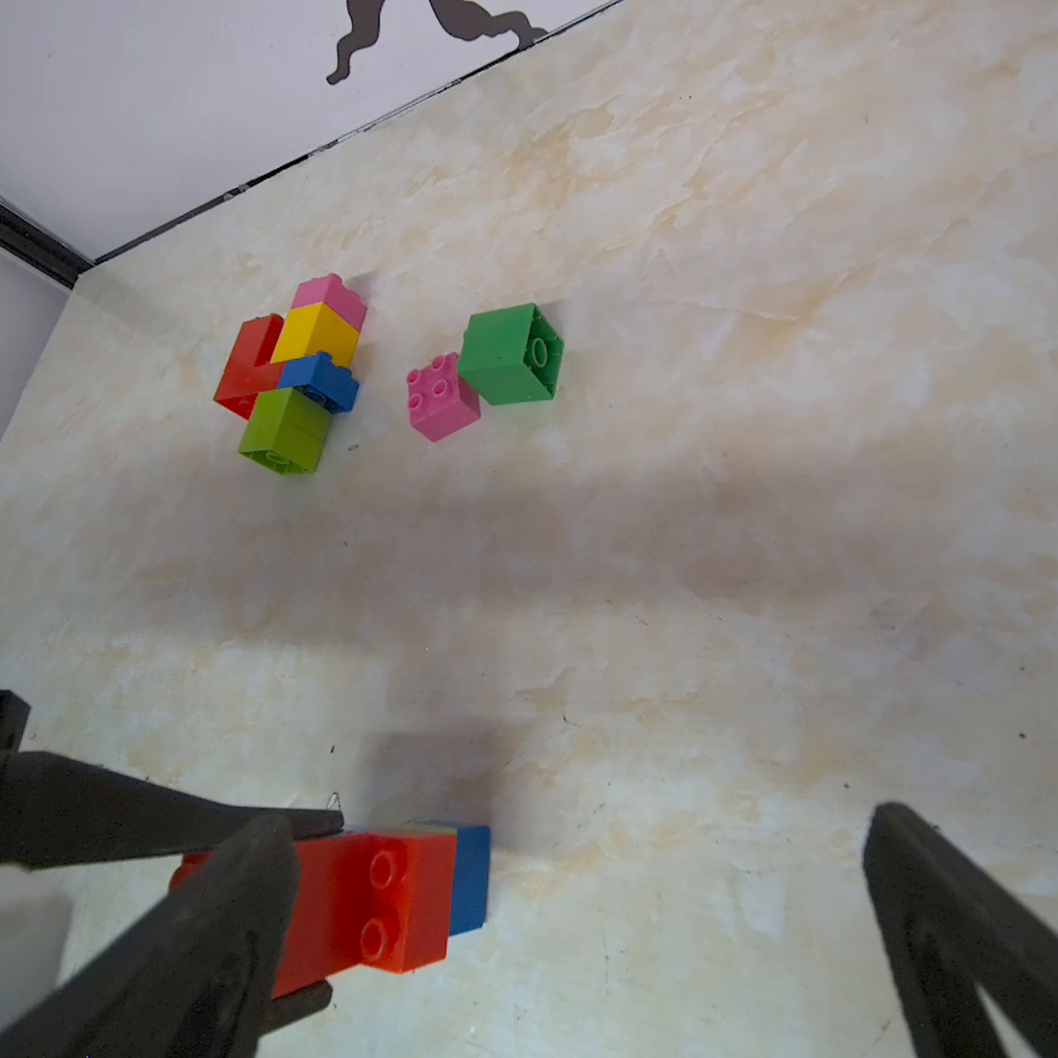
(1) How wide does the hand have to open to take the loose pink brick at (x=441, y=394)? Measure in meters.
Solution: 0.034 m.
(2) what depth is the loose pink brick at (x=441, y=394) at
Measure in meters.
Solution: 0.307 m.
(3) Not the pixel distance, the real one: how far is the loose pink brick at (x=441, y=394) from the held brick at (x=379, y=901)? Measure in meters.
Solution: 0.210 m.
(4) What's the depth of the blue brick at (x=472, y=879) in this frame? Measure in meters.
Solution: 0.220 m.
